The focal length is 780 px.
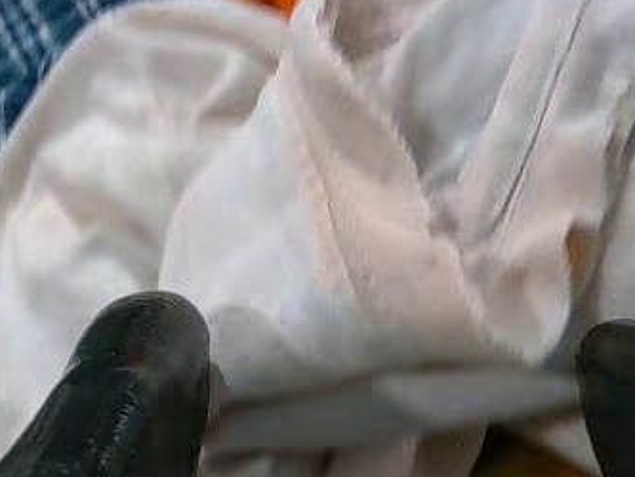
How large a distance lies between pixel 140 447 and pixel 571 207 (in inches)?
2.64

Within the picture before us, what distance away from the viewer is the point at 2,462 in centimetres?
6.6

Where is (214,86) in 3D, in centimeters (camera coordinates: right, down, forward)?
(-2.3, -3.3, 17.4)

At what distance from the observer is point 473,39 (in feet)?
0.435

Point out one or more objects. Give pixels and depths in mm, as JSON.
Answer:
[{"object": "pale grey strip", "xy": [380, 405], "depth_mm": 108}]

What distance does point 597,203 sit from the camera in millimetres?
104

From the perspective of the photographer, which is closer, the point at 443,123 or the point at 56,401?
the point at 56,401

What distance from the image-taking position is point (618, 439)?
89 mm

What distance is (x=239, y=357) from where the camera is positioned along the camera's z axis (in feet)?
0.364

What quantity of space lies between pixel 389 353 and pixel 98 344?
39 millimetres

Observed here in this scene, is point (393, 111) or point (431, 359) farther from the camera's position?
point (393, 111)

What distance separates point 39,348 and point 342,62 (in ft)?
0.327

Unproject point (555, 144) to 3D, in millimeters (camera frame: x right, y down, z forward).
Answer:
(34, -13, 110)

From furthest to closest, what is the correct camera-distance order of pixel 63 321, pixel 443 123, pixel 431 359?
pixel 63 321 > pixel 443 123 > pixel 431 359

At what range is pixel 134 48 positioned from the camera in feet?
0.636

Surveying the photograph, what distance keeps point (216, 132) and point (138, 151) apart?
1.9cm

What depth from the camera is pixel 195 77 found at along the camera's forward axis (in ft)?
0.592

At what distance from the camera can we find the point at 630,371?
87mm
